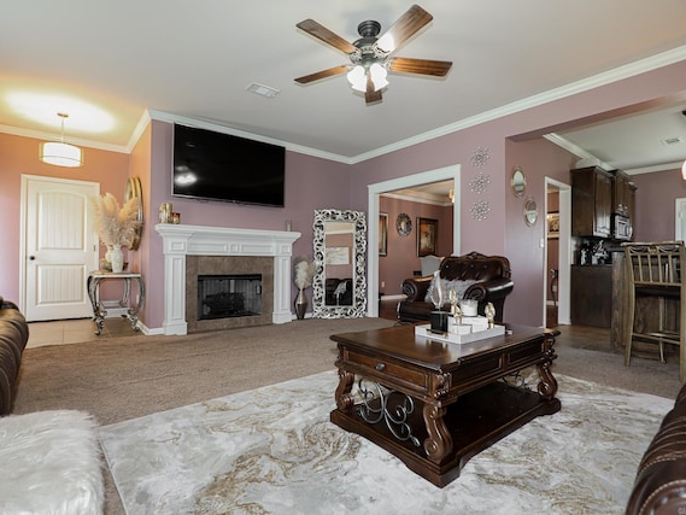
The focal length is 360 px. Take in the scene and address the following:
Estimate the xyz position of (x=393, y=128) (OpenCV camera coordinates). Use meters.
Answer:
(0.65, -1.68, 4.69)

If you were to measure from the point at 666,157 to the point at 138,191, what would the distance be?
8011 mm

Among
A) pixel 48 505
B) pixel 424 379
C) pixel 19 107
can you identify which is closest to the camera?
pixel 48 505

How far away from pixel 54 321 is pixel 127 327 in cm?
133

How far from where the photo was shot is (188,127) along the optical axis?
4316 mm

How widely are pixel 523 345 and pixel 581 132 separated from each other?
423 cm

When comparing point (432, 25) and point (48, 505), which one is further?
point (432, 25)

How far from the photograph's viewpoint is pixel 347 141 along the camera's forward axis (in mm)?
5225

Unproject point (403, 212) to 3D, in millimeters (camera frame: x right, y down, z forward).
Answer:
(1433, -1069, 8622)

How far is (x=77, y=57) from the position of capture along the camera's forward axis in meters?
3.00

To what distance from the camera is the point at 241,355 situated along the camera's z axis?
3.30m

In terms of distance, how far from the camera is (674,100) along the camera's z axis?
10.5 feet

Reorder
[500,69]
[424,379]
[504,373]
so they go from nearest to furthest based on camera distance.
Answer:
1. [424,379]
2. [504,373]
3. [500,69]

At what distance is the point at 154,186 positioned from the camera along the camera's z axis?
4.18 m

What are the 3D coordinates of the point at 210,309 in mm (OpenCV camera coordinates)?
(-1758, 686, 4649)

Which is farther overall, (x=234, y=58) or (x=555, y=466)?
(x=234, y=58)

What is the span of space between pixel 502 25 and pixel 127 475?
353cm

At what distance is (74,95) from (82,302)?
9.78 feet

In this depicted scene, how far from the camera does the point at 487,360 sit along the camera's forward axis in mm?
1734

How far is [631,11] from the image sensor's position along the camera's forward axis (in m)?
2.52

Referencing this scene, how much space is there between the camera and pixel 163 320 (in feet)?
13.6

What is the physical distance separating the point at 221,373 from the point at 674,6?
4107mm

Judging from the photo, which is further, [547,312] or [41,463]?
[547,312]
